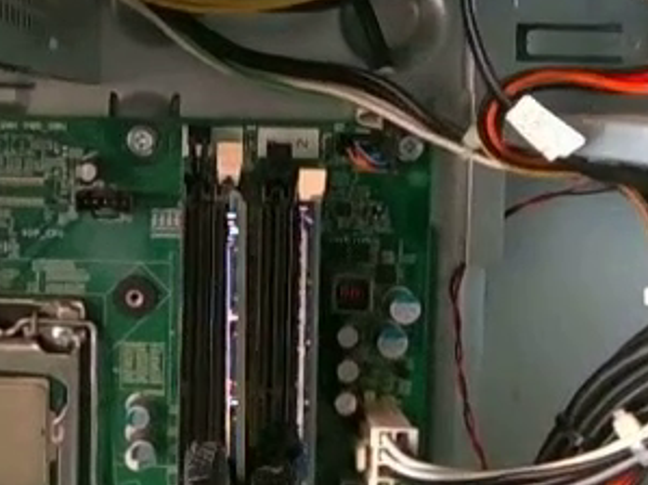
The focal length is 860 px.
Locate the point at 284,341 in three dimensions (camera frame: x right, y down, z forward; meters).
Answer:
(-0.010, 0.025, 0.223)

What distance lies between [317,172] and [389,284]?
0.140 ft

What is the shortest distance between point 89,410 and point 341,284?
77 mm

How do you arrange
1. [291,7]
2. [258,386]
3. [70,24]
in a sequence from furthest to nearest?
1. [258,386]
2. [291,7]
3. [70,24]

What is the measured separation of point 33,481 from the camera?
0.766ft

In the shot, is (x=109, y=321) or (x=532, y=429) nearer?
(x=109, y=321)

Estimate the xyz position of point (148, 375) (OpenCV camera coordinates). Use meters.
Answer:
(-0.049, 0.037, 0.238)

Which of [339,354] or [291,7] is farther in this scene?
[339,354]

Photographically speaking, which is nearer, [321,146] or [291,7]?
[291,7]

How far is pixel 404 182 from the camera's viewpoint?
240 millimetres

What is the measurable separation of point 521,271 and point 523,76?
6.8cm

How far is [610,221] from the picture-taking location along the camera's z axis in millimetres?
265

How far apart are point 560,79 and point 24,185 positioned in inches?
5.43

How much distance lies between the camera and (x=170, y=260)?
0.235m

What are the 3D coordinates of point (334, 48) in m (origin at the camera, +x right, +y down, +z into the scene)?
(0.003, -0.054, 0.241)

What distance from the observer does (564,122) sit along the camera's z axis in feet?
0.572

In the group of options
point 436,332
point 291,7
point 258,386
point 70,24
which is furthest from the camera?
point 436,332

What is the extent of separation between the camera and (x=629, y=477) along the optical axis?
201mm

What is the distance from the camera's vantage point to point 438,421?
0.260m

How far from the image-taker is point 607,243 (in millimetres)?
266

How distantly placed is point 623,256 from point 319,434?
0.104 meters

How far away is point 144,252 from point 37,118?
47 mm

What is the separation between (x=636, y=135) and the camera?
0.155 m
